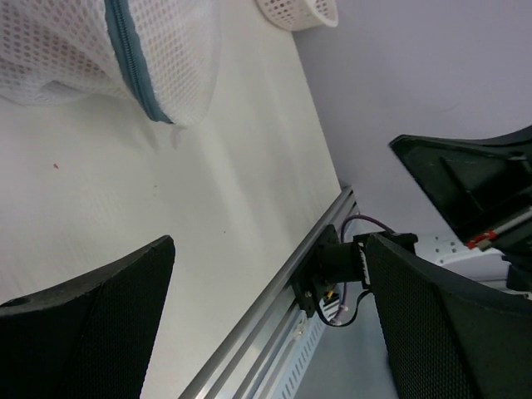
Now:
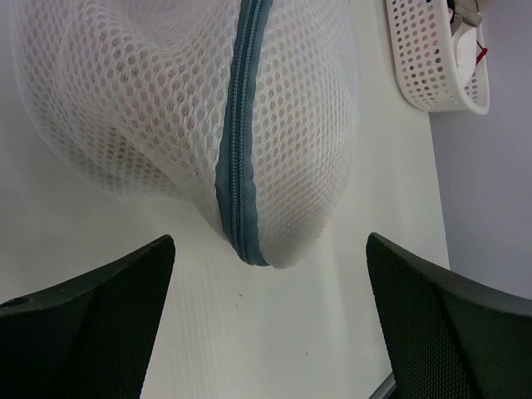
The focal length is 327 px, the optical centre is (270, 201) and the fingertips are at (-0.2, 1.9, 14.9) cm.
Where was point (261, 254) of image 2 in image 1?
[159, 104]
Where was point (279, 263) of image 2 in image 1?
[178, 115]
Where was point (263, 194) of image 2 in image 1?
[146, 45]
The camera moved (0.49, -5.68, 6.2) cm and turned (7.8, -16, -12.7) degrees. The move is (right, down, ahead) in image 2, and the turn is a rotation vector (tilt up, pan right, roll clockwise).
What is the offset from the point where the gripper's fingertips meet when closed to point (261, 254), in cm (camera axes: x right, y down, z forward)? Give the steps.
Match in image 1: (159, 104)
Lens distortion: small
Without the rotation = (159, 104) rotated by (-7.8, 16, 12.7) degrees = (273, 143)
Shift in y = 143 − 254 = -111 px
Pixels from centre = 143 − 201 = -58 px
Depth = (focal length × move down − pixels from centre × move ahead) / shift = (327 × (-5.68) − (-58) × 6.2) / (-111) = (-1857.36 − (-359.6)) / (-111) = -1497.76 / (-111) = 13.5 cm
Right of the camera = (x − centre x) × depth / focal length = (261 − 270) × 13.5 / 327 = -0.4 cm
Down from the camera = (y − centre y) × depth / focal length = (254 − 201) × 13.5 / 327 = 2.2 cm
Offset = (right, down, depth) − fingertips = (-0.4, 2.2, 13.5) − (-0.2, 1.9, 14.9) = (-0.2, 0.3, -1.4) cm
Is that point where the fingertips would close? yes
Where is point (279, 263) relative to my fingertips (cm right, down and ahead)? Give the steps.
Match in image 1: (178, 115)
Lens distortion: small
Without the rotation = (178, 115) rotated by (-7.8, 16, 12.7) degrees = (287, 156)
Shift in y = 156 − 263 = -107 px
Pixels from centre = 156 − 201 = -45 px
Depth = (focal length × move down − pixels from centre × move ahead) / shift = (327 × (-5.68) − (-45) × 6.2) / (-107) = (-1857.36 − (-279)) / (-107) = -1578.36 / (-107) = 14.8 cm
Right of the camera = (x − centre x) × depth / focal length = (279 − 270) × 14.8 / 327 = 0.4 cm
Down from the camera = (y − centre y) × depth / focal length = (263 − 201) × 14.8 / 327 = 2.8 cm
Offset = (right, down, depth) − fingertips = (0.4, 2.8, 14.8) − (-0.2, 1.9, 14.9) = (0.6, 0.9, -0.1) cm
Is that point where the fingertips would close? yes
